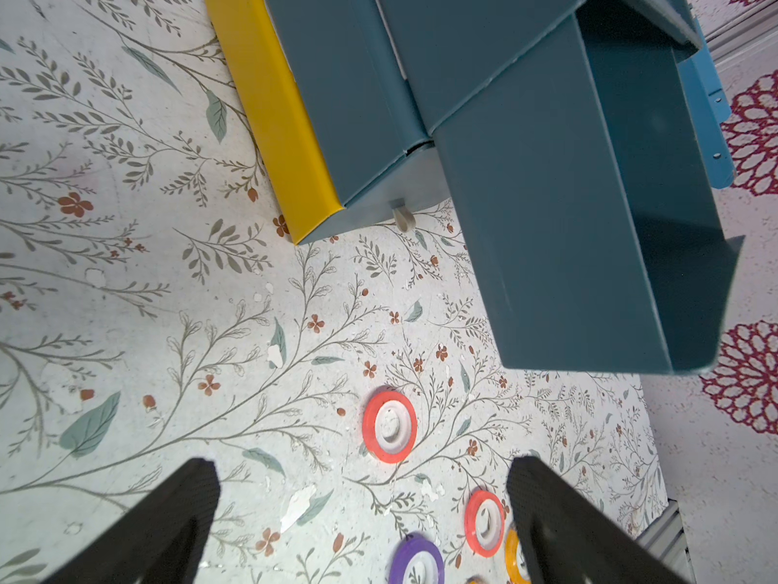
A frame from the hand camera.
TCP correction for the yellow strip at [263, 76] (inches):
2.9 left, 4.3 up
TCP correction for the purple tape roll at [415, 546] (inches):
1.5 right, 8.4 down
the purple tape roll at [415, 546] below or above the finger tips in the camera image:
below
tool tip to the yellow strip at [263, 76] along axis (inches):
7.8
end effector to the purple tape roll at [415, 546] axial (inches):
3.6
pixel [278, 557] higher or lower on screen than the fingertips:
lower
